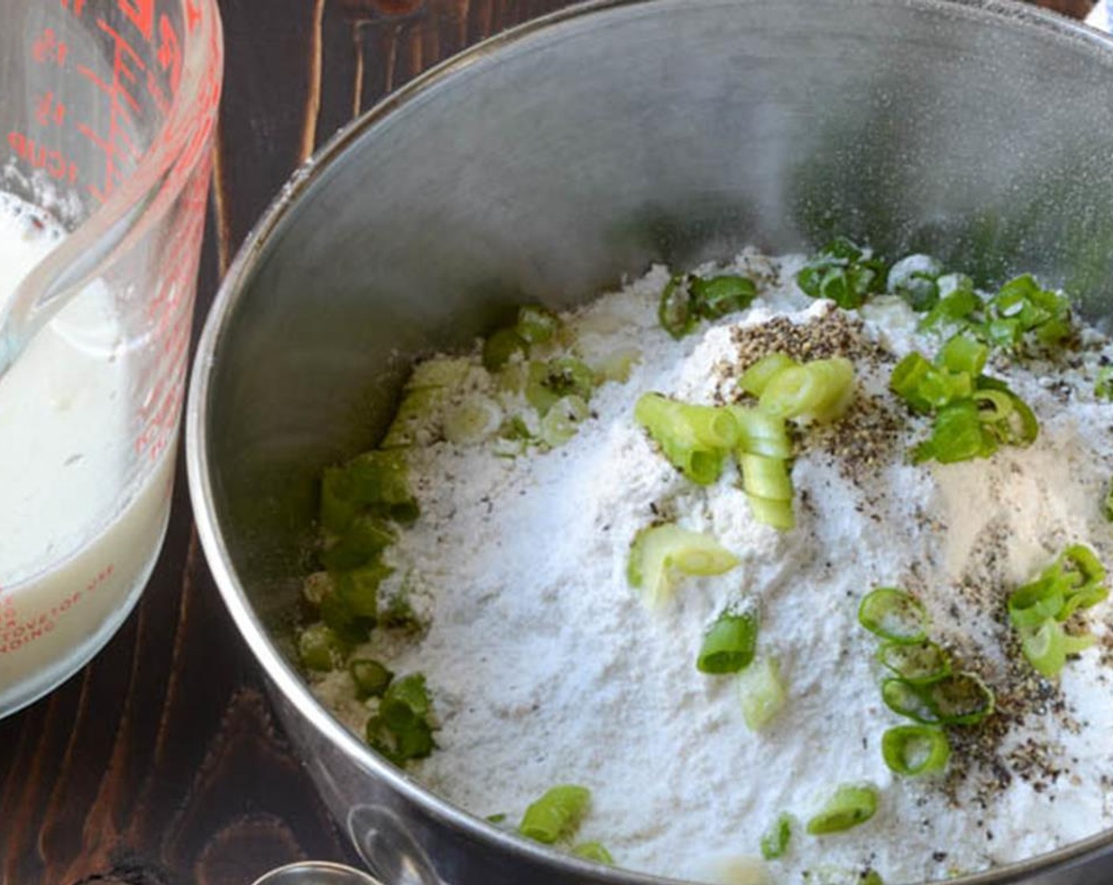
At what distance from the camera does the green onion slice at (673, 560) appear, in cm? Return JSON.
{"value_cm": 53.4}

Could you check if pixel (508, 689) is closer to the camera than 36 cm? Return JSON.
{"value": false}

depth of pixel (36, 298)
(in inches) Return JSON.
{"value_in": 19.4}

